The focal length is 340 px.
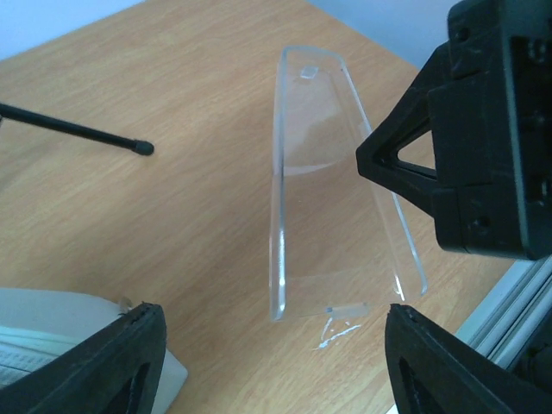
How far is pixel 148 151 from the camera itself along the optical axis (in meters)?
0.415

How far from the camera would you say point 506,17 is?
7.4 centimetres

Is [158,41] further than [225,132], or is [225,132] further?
[158,41]

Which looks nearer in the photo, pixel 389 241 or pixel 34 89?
pixel 389 241

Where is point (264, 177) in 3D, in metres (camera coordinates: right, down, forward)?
(-0.011, -0.033, 0.407)

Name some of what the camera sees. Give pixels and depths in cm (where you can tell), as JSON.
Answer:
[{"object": "music stand", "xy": [78, 131], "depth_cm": 34.8}, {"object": "clear plastic cover", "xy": [332, 172]}, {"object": "white metronome", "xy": [52, 345], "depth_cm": 17.6}]

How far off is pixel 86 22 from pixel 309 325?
1.995 ft

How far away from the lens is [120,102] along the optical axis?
47.5 cm

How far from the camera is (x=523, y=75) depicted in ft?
0.250

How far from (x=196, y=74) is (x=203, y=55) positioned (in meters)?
0.046

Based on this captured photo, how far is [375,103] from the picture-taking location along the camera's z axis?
46.8 centimetres

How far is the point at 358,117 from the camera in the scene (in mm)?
248

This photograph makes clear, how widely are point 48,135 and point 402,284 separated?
18.64 inches

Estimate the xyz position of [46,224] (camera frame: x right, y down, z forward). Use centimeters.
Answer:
(-25.6, 2.3, 37.7)

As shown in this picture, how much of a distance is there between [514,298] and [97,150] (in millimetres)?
503

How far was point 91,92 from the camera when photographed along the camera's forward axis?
0.486 meters

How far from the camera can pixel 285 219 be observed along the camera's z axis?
14.83 inches

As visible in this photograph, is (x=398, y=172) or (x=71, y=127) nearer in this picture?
(x=398, y=172)
